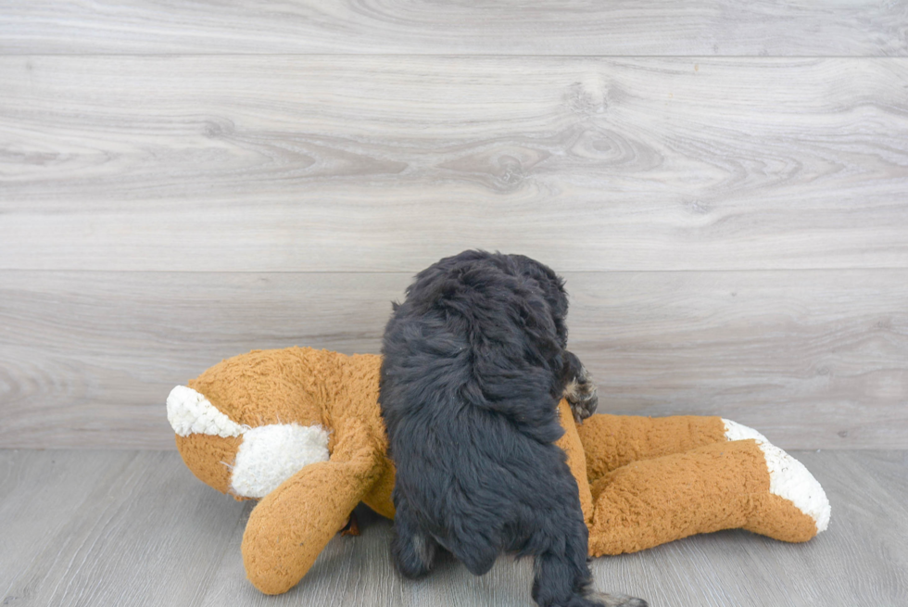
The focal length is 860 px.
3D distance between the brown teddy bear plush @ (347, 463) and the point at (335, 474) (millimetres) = 19
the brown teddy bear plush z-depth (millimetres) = 794
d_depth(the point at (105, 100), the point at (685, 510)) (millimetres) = 148
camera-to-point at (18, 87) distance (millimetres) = 958
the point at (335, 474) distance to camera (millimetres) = 779
